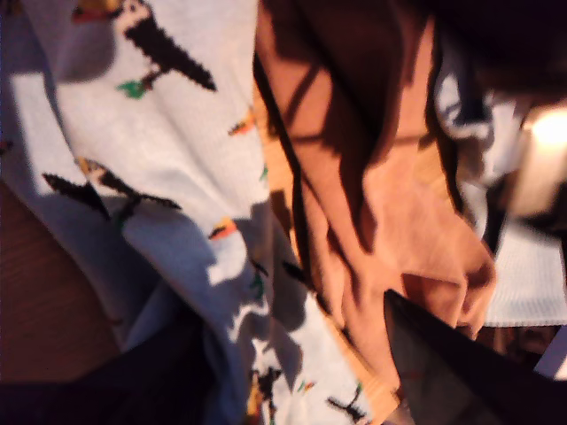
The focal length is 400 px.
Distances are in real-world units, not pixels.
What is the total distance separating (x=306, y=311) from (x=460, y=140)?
0.148 metres

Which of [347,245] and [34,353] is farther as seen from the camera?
[347,245]

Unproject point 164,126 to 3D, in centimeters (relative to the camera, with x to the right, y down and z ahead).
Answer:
(-3.1, -2.3, 9.9)

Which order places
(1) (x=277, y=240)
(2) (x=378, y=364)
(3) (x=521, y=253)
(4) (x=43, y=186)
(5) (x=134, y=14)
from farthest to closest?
(3) (x=521, y=253) > (2) (x=378, y=364) > (1) (x=277, y=240) > (4) (x=43, y=186) > (5) (x=134, y=14)

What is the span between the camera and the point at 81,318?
0.132 meters

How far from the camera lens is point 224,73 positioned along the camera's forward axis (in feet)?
0.324

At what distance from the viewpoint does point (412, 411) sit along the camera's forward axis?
4.42 inches

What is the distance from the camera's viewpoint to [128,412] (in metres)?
0.074

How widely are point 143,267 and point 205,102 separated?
0.175 ft

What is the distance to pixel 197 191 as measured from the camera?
0.108 m

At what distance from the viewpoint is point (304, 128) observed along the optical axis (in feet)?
0.544

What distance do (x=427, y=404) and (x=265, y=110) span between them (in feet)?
0.397

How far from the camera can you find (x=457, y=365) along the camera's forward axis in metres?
0.085

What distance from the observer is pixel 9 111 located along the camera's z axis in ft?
0.342

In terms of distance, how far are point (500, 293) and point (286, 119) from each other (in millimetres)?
184

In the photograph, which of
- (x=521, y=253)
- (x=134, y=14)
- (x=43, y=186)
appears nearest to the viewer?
(x=134, y=14)

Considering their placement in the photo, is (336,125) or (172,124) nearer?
(172,124)

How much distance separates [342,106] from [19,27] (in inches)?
4.59

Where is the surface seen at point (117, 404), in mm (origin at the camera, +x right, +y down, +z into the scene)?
(-30, 33, 71)

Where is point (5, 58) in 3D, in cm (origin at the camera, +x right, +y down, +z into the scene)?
(-7.2, -4.0, 10.1)

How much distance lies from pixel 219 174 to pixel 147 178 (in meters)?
0.018

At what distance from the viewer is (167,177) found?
4.08 inches
